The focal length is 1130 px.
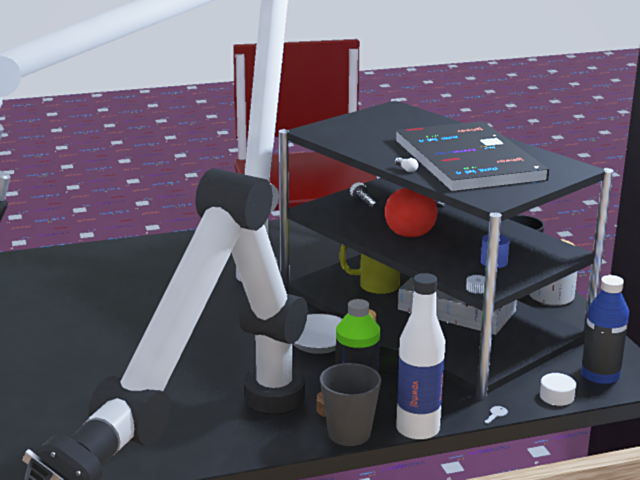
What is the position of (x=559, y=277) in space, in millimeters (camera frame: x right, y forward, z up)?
(356, 1678, -56)

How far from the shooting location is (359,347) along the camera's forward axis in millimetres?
1611

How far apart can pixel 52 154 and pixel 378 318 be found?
3.61 meters

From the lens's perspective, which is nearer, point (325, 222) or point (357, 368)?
point (357, 368)

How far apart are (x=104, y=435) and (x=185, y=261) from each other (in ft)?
0.77

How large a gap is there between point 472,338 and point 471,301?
18.2cm

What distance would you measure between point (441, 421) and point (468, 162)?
37.6 centimetres

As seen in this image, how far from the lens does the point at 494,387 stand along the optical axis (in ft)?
5.43

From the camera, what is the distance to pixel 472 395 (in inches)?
64.72

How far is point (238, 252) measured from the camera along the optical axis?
4.755 feet

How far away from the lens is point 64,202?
4639mm

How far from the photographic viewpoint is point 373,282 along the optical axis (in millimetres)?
1899

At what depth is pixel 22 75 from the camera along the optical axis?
1.55m

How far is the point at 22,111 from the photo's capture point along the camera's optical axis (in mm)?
5707

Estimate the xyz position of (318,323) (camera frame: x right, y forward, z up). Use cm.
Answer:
(-0.2, 180.6, -13.4)

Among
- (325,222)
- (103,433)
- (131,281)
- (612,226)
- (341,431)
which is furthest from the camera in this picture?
(612,226)

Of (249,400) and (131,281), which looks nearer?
(249,400)
